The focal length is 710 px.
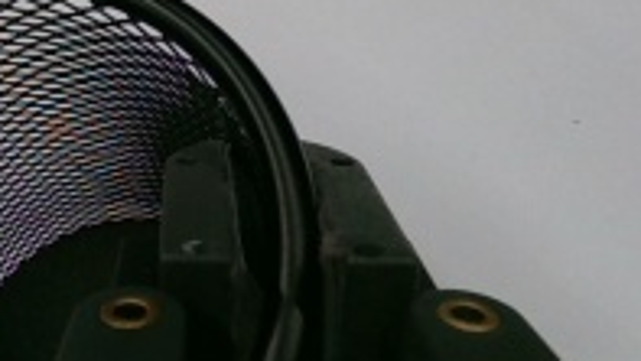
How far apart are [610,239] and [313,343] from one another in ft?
0.55

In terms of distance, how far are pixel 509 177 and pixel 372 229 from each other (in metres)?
0.16

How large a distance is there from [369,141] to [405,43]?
0.141 feet

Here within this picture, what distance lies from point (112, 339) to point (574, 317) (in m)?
0.18

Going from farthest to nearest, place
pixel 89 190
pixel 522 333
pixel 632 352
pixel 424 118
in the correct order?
pixel 424 118 → pixel 632 352 → pixel 89 190 → pixel 522 333

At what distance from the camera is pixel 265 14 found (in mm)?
263

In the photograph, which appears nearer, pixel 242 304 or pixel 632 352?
pixel 242 304

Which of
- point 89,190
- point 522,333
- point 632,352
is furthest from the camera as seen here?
point 632,352

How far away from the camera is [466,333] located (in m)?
0.07

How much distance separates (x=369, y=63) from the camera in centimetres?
25.5

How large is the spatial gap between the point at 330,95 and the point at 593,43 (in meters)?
0.09

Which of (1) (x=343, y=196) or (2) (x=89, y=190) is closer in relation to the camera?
(1) (x=343, y=196)

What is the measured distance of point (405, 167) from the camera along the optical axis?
236 mm

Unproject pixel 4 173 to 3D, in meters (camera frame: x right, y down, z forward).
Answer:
(-0.079, -0.001, 0.167)

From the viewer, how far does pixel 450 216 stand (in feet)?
0.75

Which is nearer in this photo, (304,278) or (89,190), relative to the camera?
(304,278)

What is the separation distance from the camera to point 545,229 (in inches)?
9.01

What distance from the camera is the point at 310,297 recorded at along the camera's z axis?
0.08 m

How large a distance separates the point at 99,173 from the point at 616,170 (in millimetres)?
159

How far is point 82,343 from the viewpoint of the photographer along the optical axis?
0.211 ft

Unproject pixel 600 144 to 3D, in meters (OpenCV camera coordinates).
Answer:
(0.086, -0.012, 0.243)

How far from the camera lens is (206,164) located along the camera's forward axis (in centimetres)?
10.2

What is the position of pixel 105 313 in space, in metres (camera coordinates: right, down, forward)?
(-0.022, 0.013, 0.069)
